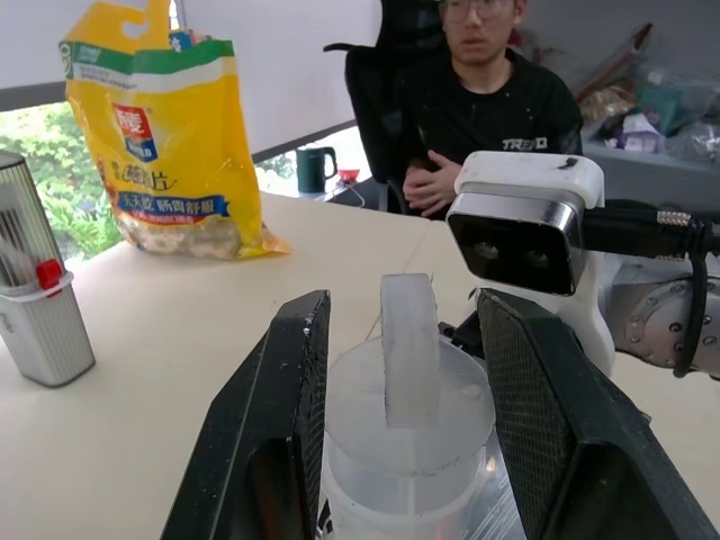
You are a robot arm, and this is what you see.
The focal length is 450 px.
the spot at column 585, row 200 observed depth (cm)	13.3
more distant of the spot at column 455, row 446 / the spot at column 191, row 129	spot at column 191, row 129
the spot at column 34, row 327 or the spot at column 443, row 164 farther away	spot at column 443, row 164
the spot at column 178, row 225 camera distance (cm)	52.0
